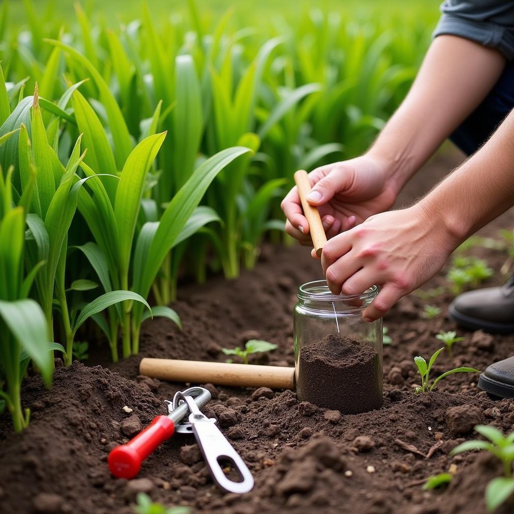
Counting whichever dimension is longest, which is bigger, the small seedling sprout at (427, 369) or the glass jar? The glass jar
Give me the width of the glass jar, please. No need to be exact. 0.10 m
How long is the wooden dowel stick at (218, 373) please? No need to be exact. 0.19 m
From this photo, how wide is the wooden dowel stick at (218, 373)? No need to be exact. 0.03 m
